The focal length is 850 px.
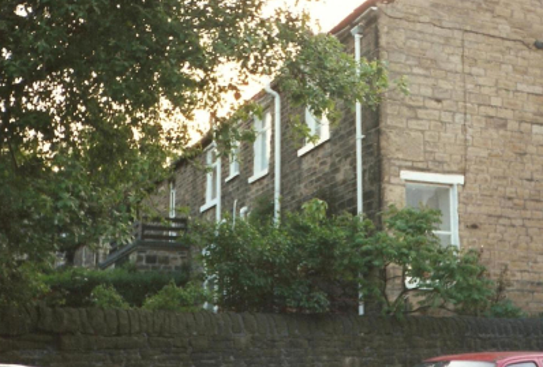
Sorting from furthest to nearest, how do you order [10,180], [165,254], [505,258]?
[165,254]
[505,258]
[10,180]

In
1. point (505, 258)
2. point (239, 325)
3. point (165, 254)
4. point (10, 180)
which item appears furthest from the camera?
point (165, 254)

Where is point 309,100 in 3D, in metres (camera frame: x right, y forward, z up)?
(0.47, 10.70, 1.05)

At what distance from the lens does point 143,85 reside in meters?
9.50

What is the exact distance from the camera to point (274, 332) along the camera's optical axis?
11.7 metres

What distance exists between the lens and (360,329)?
40.8 ft

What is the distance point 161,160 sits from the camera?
12.1 meters

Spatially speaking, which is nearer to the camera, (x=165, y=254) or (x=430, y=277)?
(x=430, y=277)

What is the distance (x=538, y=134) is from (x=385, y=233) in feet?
19.9

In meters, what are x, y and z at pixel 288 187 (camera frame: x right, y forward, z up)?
(0.40, 19.83, -0.10)

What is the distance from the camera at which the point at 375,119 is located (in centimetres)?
1619

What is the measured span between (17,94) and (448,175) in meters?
9.43

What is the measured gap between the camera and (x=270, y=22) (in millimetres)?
10349

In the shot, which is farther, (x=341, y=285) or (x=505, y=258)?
(x=505, y=258)

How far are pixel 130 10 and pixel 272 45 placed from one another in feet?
6.06

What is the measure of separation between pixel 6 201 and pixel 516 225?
10637 mm

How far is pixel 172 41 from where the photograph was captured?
9540 mm

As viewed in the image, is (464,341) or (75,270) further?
(75,270)

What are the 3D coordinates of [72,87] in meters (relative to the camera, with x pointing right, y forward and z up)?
(-2.25, 9.72, 1.08)

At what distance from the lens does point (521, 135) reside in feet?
56.3

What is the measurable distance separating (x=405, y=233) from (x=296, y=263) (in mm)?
1823

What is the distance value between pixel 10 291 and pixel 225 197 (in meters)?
14.2

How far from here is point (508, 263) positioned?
16.4 m
